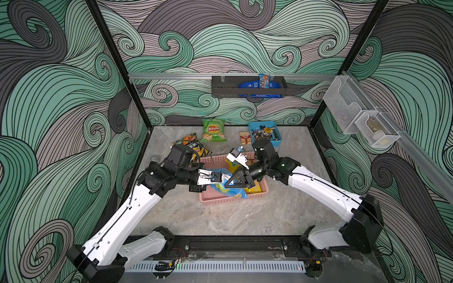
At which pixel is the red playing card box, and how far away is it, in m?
(245, 139), 1.135 m
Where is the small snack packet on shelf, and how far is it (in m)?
(264, 78), 0.925 m
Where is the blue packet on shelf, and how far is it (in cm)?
(252, 84), 94.9 cm
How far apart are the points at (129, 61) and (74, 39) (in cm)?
27.7
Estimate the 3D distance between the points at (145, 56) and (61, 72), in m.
0.41
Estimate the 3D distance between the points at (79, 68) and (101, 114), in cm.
20.6
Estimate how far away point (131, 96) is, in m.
1.05
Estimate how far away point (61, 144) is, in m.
0.60
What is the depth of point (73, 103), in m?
0.65
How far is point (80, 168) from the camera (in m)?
0.68
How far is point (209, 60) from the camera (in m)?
0.92
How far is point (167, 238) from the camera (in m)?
0.64
